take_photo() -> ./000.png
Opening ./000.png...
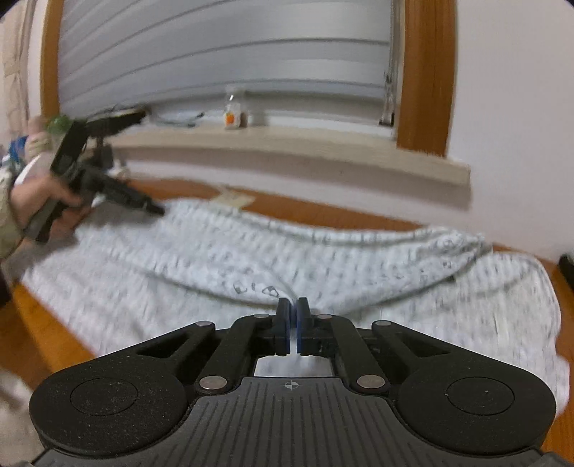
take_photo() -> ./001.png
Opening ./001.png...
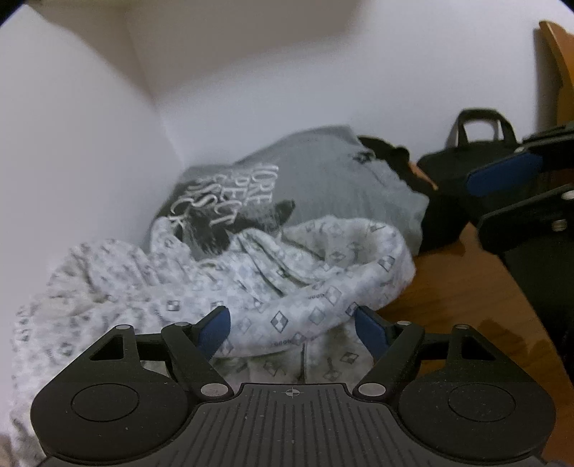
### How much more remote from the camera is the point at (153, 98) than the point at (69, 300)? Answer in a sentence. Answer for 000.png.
My estimate is 36.5 centimeters.

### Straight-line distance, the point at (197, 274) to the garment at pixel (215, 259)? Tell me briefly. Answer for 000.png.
approx 3.0 centimeters

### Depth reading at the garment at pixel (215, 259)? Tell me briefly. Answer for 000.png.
Close to 26.5 centimeters.

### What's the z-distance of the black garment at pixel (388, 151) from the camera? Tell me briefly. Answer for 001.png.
About 40.8 centimeters from the camera.

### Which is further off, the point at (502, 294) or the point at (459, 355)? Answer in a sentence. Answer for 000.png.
The point at (502, 294) lies farther out.

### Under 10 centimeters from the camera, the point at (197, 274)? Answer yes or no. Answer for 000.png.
no

